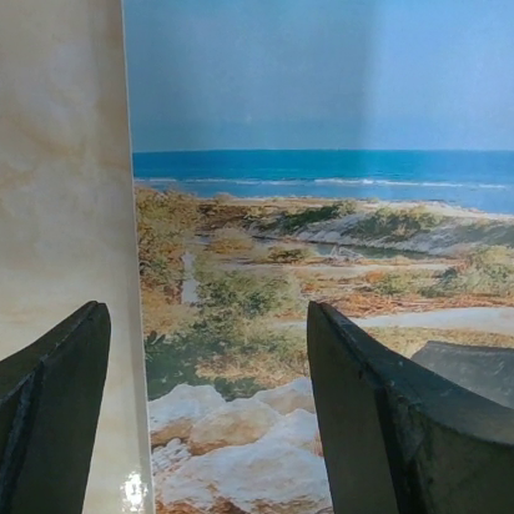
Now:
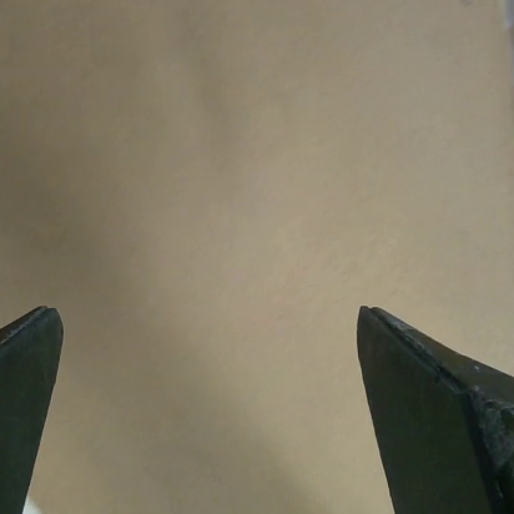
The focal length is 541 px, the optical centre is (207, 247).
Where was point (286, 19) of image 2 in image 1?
out of view
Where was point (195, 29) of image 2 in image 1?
out of view
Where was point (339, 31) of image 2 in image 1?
out of view
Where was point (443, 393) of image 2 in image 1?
on the gripper
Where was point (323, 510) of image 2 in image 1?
out of view
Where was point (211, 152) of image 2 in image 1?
out of view
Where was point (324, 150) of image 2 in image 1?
out of view
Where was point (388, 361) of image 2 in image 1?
on the gripper
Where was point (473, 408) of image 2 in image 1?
on the gripper
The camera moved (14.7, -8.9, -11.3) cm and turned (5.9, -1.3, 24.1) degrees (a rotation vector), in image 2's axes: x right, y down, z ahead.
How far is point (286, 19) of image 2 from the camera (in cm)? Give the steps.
In image 1: out of view, so can't triangulate
Depth ≈ 22.6 cm
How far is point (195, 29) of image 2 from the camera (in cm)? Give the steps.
In image 1: out of view, so can't triangulate
Depth ≈ 22.2 cm
